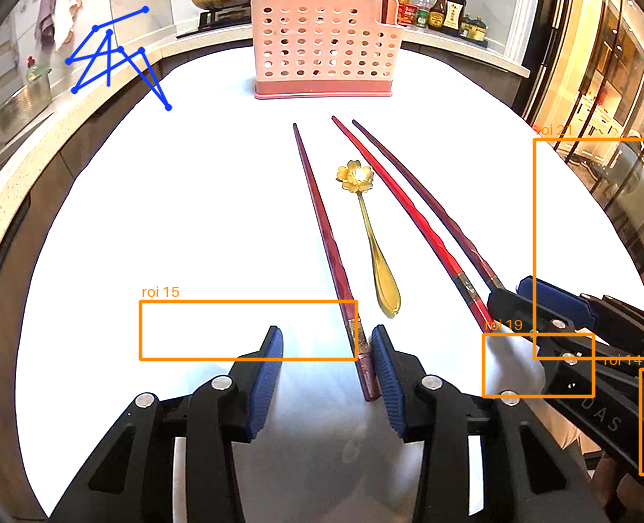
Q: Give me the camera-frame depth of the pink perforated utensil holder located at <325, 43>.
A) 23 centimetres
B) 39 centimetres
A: A
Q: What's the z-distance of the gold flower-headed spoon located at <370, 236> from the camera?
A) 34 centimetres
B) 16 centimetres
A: B
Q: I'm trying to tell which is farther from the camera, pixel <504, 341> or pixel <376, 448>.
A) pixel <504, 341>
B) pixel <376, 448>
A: A
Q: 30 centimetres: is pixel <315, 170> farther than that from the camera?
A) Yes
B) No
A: B
